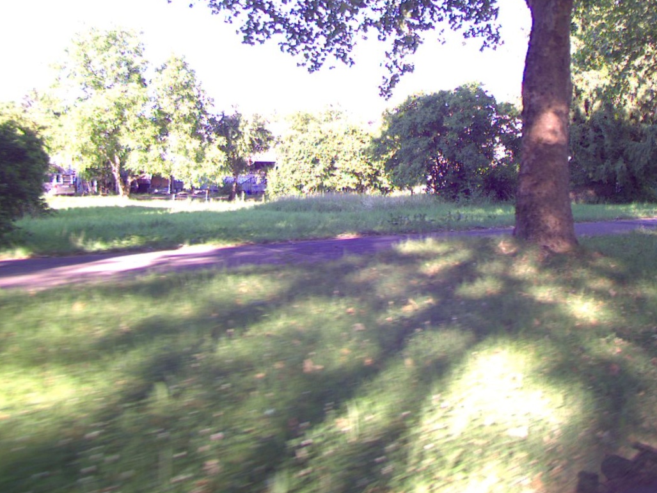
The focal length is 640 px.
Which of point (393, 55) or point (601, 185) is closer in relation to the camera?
point (393, 55)

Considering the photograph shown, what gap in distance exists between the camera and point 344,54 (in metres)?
16.0

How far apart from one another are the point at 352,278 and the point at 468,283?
138 cm

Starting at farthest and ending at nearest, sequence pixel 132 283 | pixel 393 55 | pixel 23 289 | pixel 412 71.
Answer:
pixel 412 71, pixel 393 55, pixel 132 283, pixel 23 289

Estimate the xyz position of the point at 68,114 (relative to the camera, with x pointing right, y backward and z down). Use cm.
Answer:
(-1902, -4562, -930)

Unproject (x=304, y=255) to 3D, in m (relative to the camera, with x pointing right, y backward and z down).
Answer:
(-0.40, -10.35, 0.13)

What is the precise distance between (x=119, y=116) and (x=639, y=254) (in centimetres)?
4683

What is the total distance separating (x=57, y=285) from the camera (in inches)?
259

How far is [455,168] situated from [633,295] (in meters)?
29.4

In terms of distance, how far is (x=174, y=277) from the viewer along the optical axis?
745 cm

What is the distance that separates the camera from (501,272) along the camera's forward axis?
8191mm

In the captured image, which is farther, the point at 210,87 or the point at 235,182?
the point at 235,182

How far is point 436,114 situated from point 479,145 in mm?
3982

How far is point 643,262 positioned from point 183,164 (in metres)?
40.8

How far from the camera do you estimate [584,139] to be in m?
45.6

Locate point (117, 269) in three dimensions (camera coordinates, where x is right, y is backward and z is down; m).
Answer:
(-2.79, -8.44, 0.29)

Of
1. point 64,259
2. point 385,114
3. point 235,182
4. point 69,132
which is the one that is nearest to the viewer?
point 64,259

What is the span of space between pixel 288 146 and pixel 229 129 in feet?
19.1

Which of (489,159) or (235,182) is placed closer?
(489,159)

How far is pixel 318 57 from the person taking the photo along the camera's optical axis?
15877 mm

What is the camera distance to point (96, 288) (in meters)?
6.50

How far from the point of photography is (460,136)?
35.9 m

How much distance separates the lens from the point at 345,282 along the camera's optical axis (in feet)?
24.4
